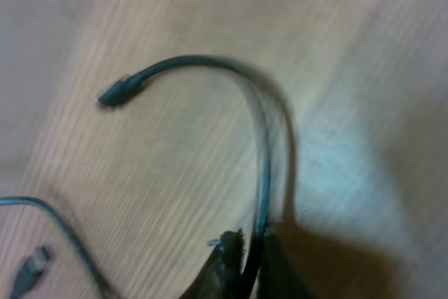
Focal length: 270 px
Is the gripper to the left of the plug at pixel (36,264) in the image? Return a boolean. false
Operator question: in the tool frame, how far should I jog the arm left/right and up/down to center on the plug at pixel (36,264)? left 15 cm, down 8 cm
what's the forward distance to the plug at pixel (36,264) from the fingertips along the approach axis 6 cm
